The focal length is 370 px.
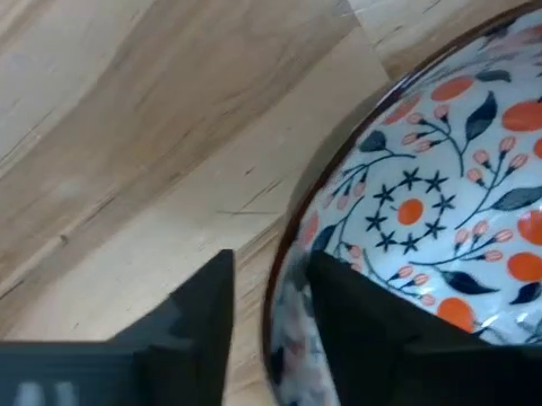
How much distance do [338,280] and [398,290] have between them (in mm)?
45

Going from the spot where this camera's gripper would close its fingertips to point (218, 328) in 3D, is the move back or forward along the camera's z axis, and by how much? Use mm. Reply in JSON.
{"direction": "back", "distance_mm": 38}

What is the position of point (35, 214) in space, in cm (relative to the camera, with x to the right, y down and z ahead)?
(-7.5, 0.4, 11.0)

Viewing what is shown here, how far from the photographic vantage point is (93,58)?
0.099 m

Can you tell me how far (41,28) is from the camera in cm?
9.3

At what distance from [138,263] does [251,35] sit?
3.28 inches

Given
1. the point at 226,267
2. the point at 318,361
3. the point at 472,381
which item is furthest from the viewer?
the point at 318,361

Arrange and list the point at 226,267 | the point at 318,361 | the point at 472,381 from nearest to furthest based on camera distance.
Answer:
1. the point at 472,381
2. the point at 226,267
3. the point at 318,361

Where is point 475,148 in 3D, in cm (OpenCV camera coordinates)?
(6.1, -1.6, 11.3)

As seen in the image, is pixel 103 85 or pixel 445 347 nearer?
pixel 445 347

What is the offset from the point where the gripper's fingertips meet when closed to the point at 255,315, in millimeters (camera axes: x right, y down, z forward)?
(-8, 25, 36)

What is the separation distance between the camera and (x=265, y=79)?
113mm

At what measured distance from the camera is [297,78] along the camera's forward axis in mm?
116

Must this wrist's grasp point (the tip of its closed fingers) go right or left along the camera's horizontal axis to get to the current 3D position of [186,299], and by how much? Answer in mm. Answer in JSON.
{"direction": "left", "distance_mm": 19}

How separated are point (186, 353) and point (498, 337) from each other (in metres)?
0.120

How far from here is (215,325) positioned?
6.7 centimetres

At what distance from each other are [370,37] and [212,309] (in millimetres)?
97

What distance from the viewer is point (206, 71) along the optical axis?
10.8 cm

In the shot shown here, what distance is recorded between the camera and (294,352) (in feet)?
0.364

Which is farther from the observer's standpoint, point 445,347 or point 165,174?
point 165,174

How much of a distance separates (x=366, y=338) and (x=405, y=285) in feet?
0.190

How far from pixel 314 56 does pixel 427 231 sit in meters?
0.065

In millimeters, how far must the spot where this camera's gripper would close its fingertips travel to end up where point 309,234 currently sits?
15

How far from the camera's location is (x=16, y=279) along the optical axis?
4.57 inches

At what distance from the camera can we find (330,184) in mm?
108

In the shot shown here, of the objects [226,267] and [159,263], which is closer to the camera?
[226,267]

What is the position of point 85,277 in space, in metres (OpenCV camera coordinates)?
(-0.065, 0.026, 0.122)
